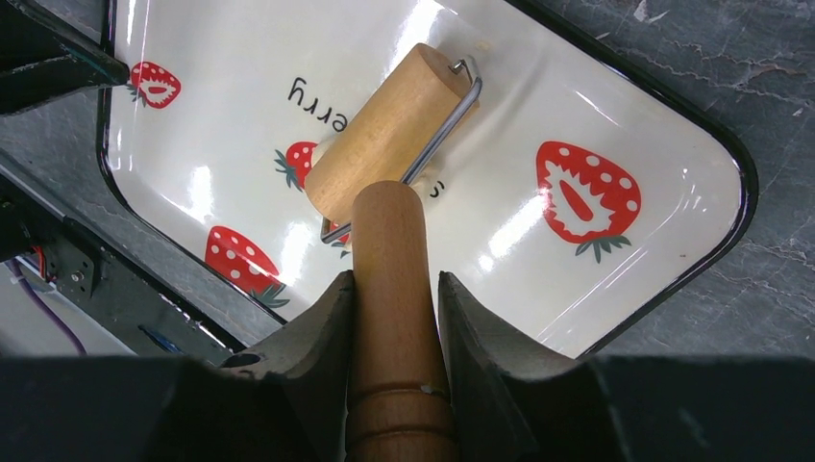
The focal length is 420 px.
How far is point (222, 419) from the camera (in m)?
0.047
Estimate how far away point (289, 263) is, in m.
0.307
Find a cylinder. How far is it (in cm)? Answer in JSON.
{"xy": [375, 149], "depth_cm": 18.9}
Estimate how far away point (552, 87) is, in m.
0.194
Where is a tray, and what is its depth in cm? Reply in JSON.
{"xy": [589, 202], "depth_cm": 21.0}
